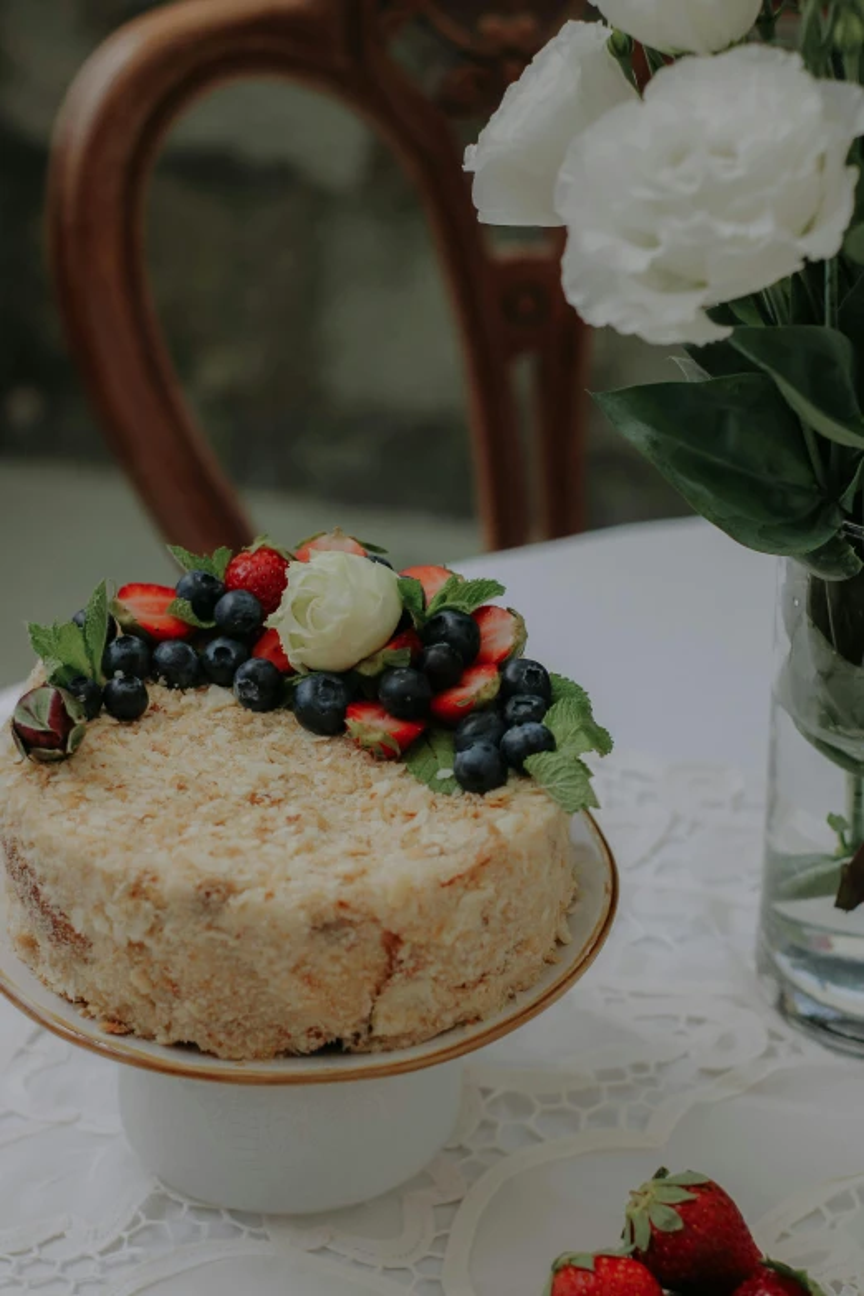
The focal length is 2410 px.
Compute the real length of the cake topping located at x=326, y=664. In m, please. 0.181
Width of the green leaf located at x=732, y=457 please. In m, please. 0.042
